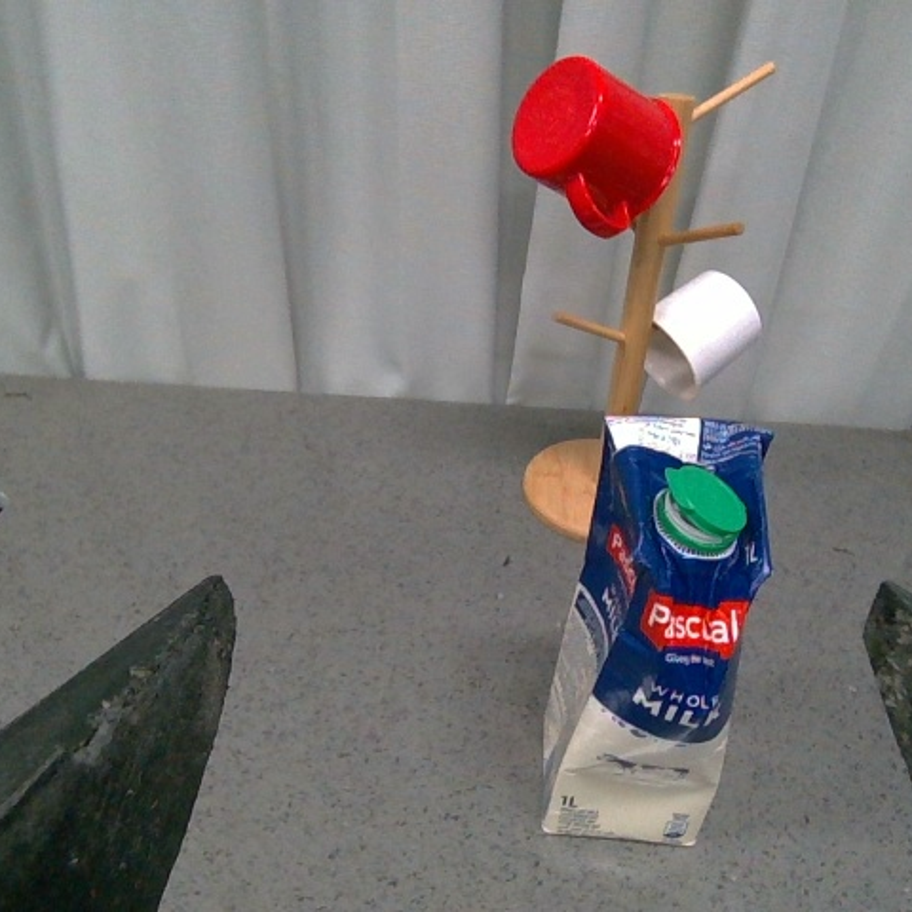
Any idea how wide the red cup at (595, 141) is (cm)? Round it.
Approximately 6 cm.
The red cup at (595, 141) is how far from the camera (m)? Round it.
Approximately 0.39 m.
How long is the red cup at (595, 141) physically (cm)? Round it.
Approximately 9 cm.
